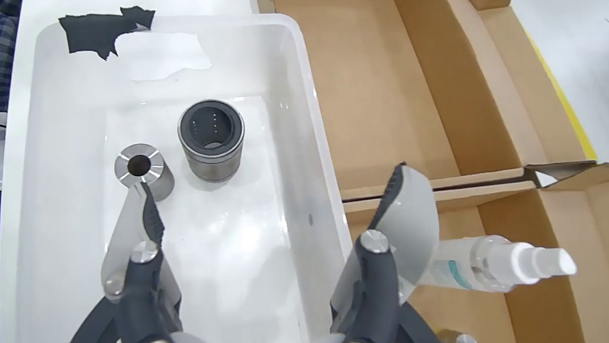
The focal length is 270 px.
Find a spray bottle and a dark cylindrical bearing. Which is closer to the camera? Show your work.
Spray bottle: pixel (493, 264), depth: about 17.0 cm
Dark cylindrical bearing: pixel (209, 129), depth: about 23.4 cm
Comparison: 17.0 < 23.4
Closer: spray bottle
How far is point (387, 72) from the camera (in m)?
0.34
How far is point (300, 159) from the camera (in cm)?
23.2
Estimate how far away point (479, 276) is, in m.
0.18
